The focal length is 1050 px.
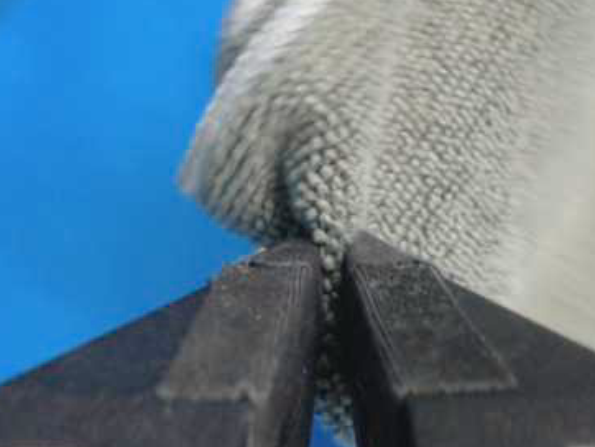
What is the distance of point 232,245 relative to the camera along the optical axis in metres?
0.260

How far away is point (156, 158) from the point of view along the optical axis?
0.883 ft

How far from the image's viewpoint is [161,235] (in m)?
0.262

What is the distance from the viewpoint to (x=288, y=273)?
0.384 feet

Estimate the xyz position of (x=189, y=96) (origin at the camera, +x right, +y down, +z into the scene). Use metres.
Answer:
(-0.028, -0.033, 0.275)

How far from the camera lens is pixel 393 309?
0.103 meters

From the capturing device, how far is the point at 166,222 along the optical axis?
0.865 ft

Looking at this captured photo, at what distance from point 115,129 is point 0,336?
0.060 m

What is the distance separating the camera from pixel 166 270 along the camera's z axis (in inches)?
10.20

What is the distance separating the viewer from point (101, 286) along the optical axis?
257mm

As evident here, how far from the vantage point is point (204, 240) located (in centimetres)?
26.2

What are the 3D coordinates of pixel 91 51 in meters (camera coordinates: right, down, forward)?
(-0.055, -0.046, 0.278)

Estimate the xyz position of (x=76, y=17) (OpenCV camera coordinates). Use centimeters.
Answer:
(-5.9, -5.5, 28.1)
